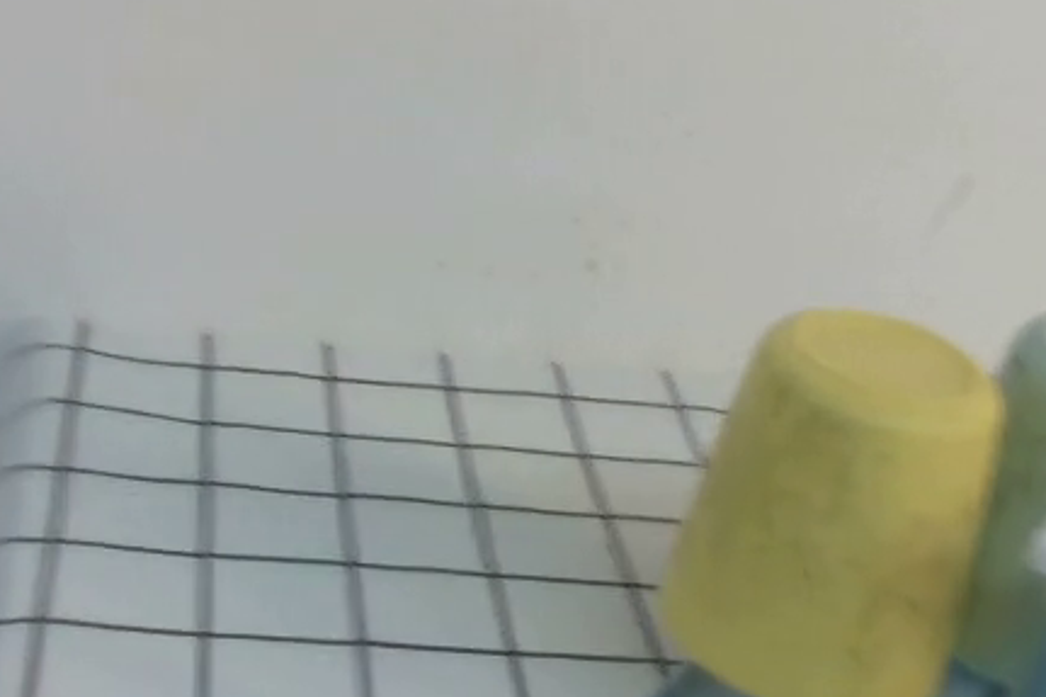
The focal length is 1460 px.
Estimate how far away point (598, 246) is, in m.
0.61
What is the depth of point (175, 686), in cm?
43.8
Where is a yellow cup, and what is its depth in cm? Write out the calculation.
Position in the image: (828, 535)
Edges: (707, 475), (972, 554)
Size in the image = sqrt((972 - 707)^2 + (554 - 475)^2) = 277 px
Real size: about 6.8 cm
Distance from the camera = focal length * real size / size in the image = 1460 * 6.8 / 277 = 35.8 cm
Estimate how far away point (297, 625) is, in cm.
47.1
